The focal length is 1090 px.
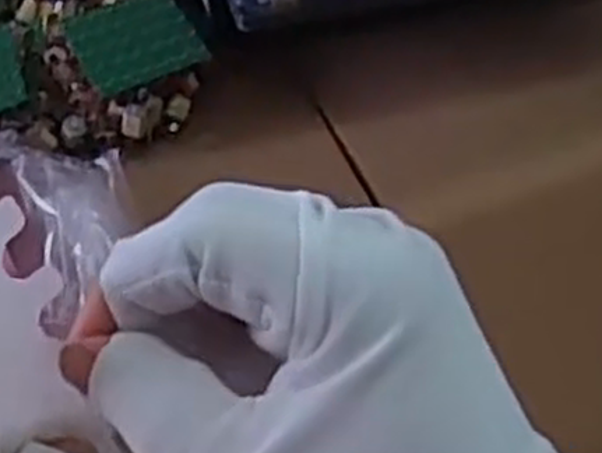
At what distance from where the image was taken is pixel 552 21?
1.032m

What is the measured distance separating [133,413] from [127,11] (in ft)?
2.789

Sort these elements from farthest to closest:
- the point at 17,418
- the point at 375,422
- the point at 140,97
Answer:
the point at 140,97
the point at 17,418
the point at 375,422

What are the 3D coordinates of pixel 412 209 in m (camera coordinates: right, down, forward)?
(0.098, -0.015, 0.953)

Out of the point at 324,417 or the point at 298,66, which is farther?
the point at 298,66

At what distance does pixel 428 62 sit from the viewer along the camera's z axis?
1021 mm

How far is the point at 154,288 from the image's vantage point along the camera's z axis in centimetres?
22.8

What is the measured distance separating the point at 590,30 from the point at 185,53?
0.388 m

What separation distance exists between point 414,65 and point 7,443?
2.680 ft

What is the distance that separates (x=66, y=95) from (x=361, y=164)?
273 millimetres

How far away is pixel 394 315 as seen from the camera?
213 mm

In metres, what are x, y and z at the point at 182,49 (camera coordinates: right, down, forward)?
(-0.108, -0.161, 0.983)

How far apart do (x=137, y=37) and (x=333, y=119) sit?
196 millimetres

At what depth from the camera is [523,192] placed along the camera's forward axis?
0.956m

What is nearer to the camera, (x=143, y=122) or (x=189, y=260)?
(x=189, y=260)

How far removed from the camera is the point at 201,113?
993 mm

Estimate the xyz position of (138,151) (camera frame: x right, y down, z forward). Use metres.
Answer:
(-0.145, -0.067, 0.968)

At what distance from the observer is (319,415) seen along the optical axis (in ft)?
0.701

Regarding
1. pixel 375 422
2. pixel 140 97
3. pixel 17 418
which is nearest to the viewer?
pixel 375 422

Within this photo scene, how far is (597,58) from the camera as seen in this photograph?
1034 mm

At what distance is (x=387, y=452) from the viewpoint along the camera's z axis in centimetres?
21.4

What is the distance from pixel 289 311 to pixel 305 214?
24 mm

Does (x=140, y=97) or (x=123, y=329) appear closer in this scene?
(x=123, y=329)
